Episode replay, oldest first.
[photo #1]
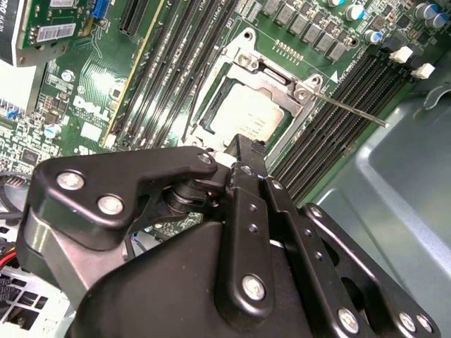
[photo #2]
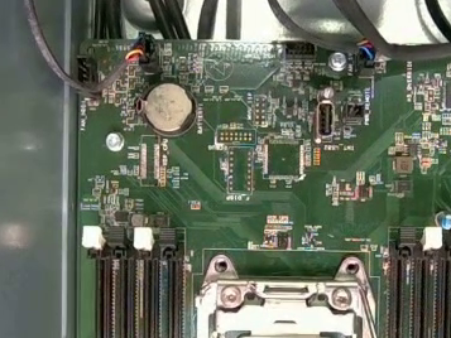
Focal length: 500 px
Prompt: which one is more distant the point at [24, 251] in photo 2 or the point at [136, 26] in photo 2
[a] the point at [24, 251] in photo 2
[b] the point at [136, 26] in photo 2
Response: b

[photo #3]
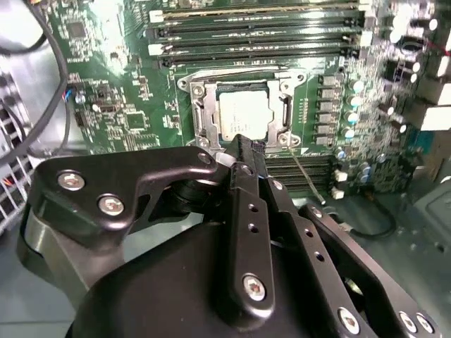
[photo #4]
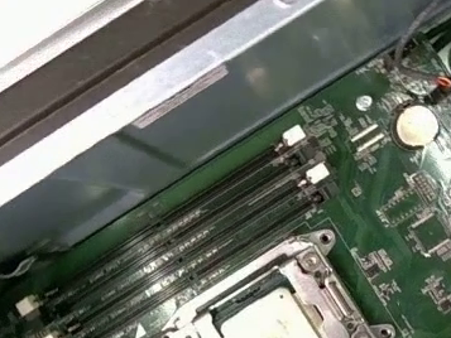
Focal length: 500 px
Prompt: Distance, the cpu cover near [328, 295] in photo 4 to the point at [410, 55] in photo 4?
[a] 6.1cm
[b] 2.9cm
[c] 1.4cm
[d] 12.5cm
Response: d

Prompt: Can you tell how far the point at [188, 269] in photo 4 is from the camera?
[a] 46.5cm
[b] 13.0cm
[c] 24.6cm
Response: c

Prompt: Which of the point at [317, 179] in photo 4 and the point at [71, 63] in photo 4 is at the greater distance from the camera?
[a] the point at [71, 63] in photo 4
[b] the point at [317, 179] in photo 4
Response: b

